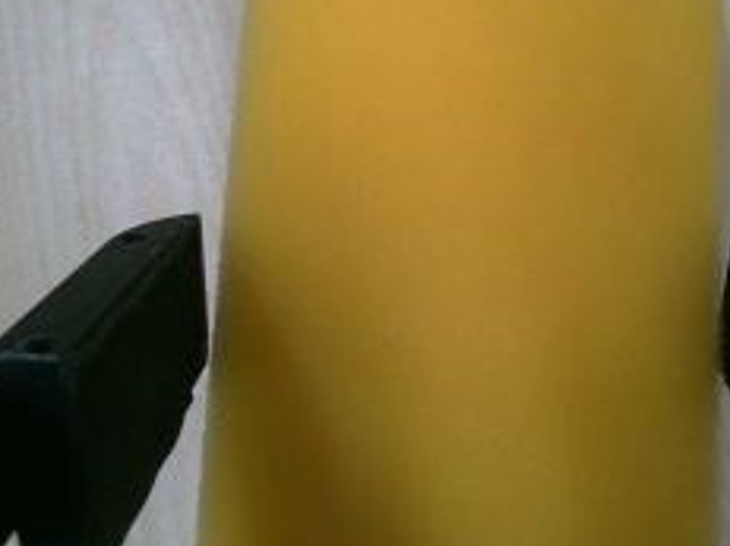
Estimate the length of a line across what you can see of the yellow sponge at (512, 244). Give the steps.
Physical size ≈ 5.9 cm
Edge pixels: (227, 240), (716, 247)
Size in the image = √((716 - 227)² + (247 - 240)²) = 489 px
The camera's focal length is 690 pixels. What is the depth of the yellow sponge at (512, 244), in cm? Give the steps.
Distance = focal length · physical size / size in the image = 690 · 5.9 / 489 = 8.3 cm
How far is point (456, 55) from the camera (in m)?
0.10
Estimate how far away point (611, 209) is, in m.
0.09
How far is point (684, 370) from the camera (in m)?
0.09
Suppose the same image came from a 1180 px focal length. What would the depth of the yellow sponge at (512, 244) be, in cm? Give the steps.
Distance = focal length · physical size / size in the image = 1180 · 5.9 / 489 = 14.2 cm
